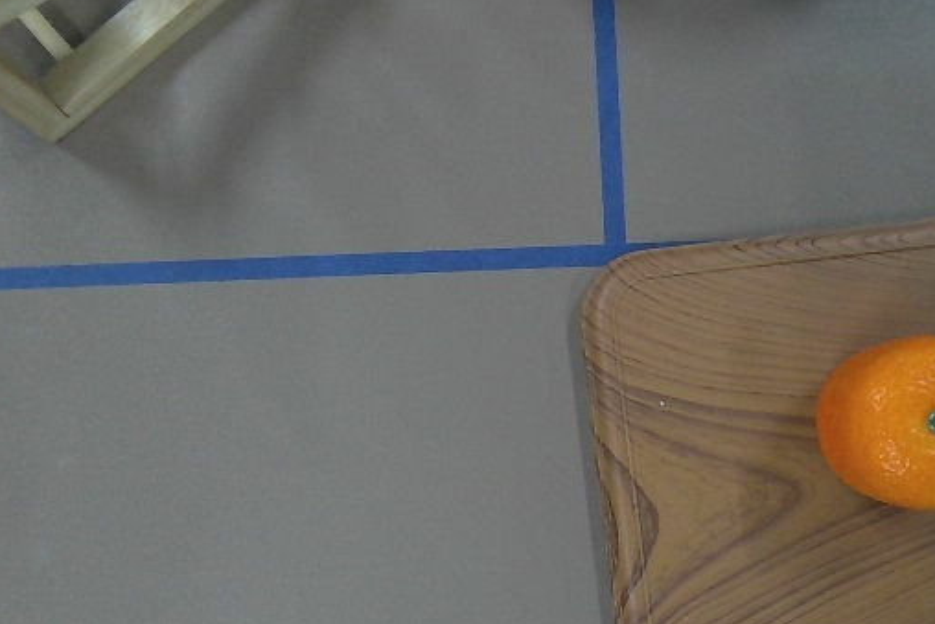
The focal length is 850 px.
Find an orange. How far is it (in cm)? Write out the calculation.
Location: (913, 420)
Edge pixels: (914, 337), (914, 508)
Size in pixels = 508 - 337 = 171 px
Physical size ≈ 6.8 cm
Depth = focal length · physical size / size in pixels = 850 · 6.8 / 171 = 33.8 cm
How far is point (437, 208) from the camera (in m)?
0.394
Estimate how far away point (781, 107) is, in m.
0.400
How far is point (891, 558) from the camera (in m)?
0.376
